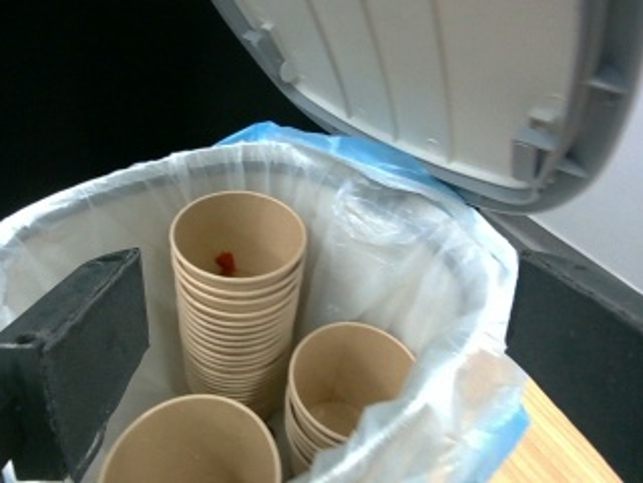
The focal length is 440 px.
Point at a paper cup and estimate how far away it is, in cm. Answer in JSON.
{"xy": [199, 439], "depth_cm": 22.0}
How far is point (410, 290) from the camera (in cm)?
23.5
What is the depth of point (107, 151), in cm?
105.5
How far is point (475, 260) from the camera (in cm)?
19.5
